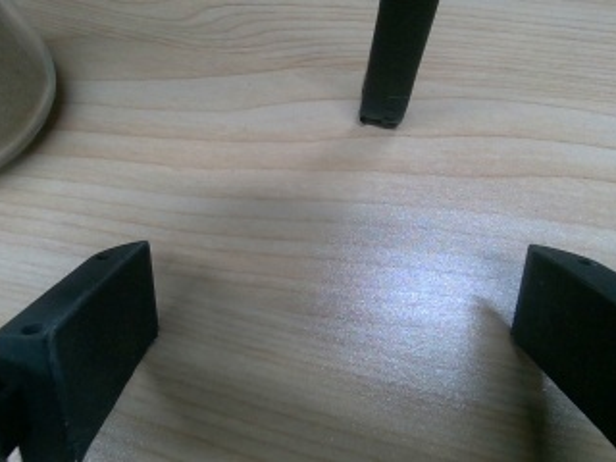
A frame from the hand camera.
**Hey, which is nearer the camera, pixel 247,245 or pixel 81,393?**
pixel 81,393

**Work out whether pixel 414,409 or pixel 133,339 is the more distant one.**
pixel 414,409

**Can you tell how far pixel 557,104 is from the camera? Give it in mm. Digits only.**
178

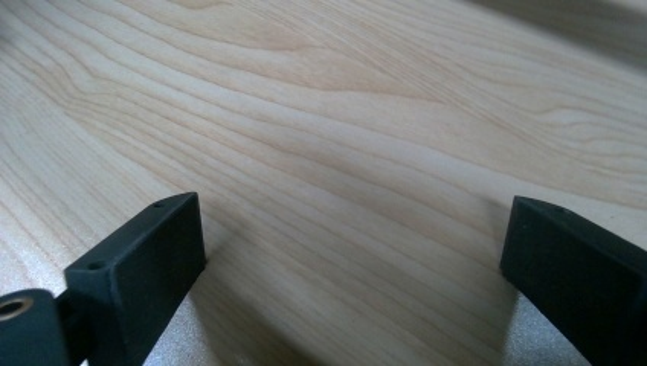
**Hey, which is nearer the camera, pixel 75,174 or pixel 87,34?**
pixel 75,174

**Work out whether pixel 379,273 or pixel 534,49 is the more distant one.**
pixel 534,49

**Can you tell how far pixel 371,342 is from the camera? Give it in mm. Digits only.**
85

